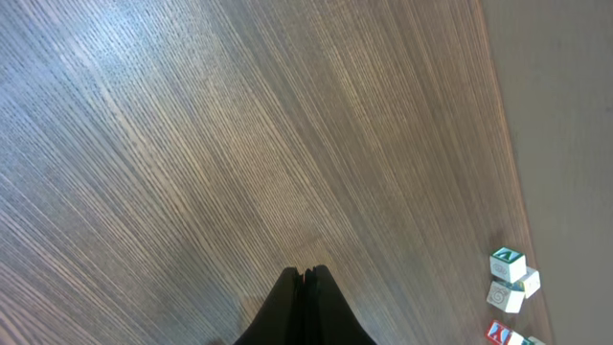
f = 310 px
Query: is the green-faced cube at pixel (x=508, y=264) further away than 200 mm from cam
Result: Yes
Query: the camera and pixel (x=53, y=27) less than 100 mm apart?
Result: No
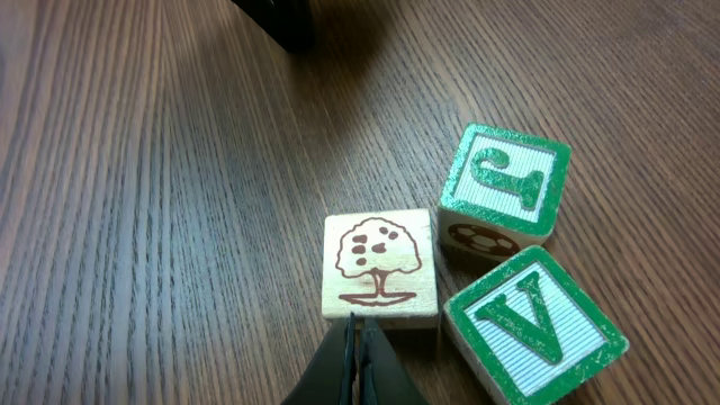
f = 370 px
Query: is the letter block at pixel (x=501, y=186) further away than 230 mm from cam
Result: No
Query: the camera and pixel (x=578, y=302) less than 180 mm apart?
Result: Yes
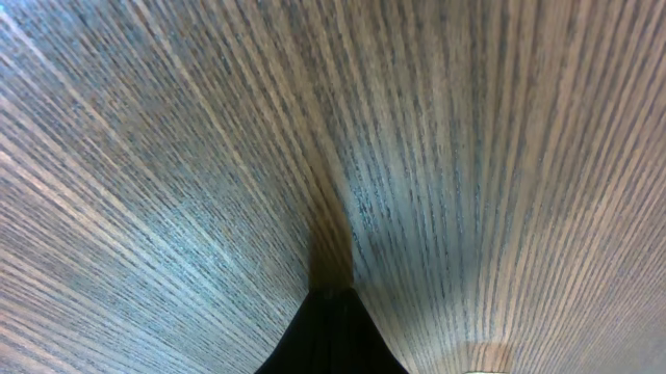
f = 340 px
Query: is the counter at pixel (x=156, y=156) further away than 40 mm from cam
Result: Yes
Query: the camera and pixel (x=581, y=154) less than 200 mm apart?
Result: Yes
